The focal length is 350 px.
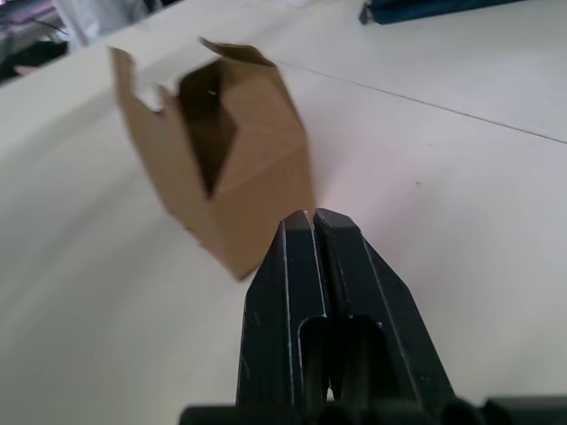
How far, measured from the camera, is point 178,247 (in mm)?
224

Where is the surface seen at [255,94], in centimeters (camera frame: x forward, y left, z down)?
(17.9, 1.4, -6.0)

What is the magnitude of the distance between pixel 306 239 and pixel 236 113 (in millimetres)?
110

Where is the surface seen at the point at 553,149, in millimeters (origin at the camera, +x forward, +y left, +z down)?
(223, -173, -41)

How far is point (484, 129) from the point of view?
0.828ft

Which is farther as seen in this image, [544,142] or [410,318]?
[544,142]

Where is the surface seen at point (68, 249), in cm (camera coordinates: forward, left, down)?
(24.7, 15.3, 2.7)

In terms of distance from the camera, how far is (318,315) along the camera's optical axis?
60 millimetres

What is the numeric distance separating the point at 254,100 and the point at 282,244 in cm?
12.1

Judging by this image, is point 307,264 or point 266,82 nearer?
point 307,264

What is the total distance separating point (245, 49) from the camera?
0.191 metres

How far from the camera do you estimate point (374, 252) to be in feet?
0.238

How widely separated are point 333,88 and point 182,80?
0.568ft

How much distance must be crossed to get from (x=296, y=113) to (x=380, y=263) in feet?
0.424

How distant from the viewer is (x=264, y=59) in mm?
191

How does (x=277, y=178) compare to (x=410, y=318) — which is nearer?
(x=410, y=318)

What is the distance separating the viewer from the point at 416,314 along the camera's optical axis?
2.48 inches

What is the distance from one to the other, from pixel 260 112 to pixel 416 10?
32.5 cm

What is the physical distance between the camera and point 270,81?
186mm

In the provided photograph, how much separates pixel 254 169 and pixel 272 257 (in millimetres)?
101

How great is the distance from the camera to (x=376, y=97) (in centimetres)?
31.0
